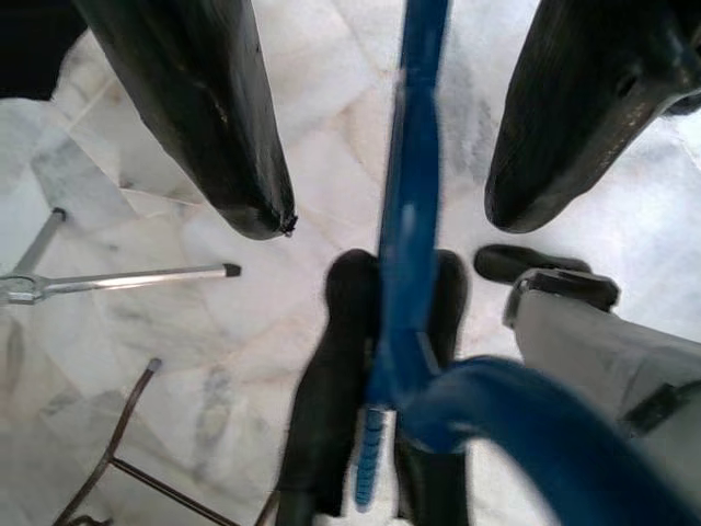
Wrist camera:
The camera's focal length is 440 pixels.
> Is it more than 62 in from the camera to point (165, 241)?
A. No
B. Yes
A
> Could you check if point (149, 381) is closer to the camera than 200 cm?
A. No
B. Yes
B
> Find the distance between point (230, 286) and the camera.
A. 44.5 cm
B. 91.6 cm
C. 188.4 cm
B
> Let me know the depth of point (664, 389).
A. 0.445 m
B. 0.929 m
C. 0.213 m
C
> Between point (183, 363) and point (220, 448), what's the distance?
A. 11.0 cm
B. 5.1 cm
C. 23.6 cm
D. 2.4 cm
C
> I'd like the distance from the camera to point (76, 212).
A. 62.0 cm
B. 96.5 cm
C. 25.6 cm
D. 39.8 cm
B
